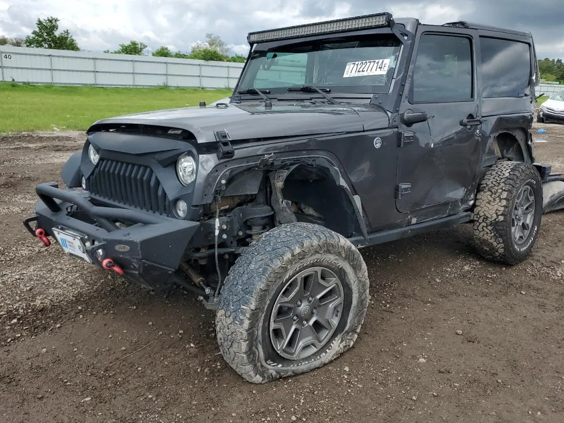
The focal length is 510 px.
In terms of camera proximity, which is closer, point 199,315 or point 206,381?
point 206,381

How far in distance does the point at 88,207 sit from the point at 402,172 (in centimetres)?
221

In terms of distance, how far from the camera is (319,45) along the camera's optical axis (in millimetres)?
4180

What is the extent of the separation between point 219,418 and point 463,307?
2.24m

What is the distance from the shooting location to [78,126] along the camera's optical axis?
14.9 metres

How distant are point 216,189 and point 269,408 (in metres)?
1.24

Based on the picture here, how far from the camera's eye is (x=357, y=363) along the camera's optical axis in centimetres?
325

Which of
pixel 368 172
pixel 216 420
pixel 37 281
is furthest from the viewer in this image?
pixel 37 281

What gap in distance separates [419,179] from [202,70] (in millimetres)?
38667

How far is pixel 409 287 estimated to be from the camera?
4424 millimetres

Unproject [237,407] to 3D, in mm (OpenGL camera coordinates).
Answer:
(-244, -1076, -2819)

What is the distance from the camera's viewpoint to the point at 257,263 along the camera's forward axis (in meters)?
2.81

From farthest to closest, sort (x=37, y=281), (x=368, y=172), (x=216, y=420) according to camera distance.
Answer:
(x=37, y=281) → (x=368, y=172) → (x=216, y=420)

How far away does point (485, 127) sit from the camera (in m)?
4.49

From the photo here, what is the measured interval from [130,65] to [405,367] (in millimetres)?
37556

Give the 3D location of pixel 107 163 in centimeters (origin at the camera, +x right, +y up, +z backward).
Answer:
(-118, 33, -341)

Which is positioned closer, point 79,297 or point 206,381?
point 206,381

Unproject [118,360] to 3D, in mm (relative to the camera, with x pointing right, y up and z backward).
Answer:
(-1042, -951, -3245)

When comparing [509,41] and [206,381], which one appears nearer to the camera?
[206,381]

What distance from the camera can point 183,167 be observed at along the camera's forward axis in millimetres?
2873

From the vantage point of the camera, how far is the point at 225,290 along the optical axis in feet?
9.36

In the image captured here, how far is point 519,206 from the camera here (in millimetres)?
4808

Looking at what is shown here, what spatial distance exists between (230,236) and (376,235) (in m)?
1.20
